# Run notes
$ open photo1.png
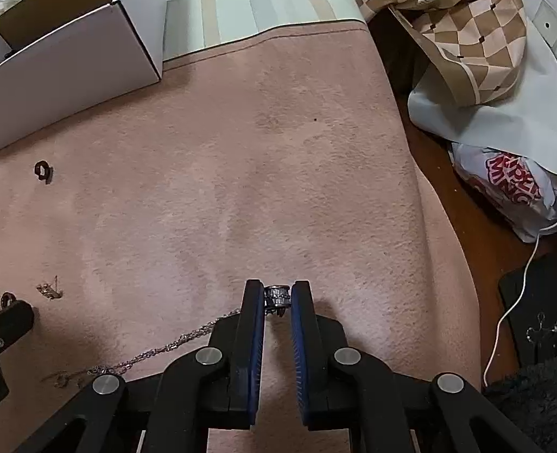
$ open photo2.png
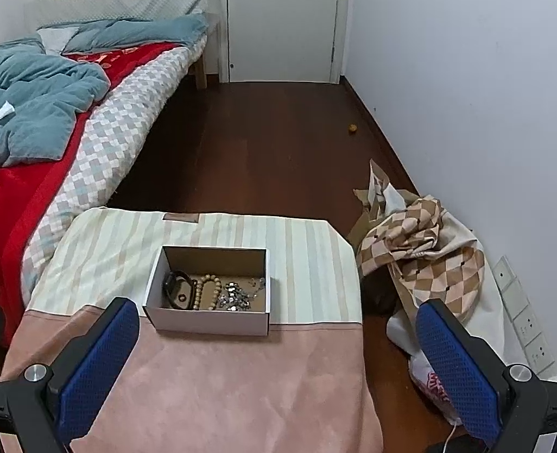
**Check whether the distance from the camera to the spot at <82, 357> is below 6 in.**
yes

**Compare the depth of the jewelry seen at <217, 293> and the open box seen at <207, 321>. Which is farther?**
the jewelry

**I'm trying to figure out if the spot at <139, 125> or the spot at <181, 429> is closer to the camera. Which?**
the spot at <181, 429>

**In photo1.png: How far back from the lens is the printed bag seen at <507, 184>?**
17.1 in

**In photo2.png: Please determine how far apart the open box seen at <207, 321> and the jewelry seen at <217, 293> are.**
3.3 in

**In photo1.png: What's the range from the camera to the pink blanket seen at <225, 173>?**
6.7 in

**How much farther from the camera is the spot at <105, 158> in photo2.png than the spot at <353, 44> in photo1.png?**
24.2 in

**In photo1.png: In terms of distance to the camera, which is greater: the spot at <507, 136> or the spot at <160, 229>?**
the spot at <507, 136>

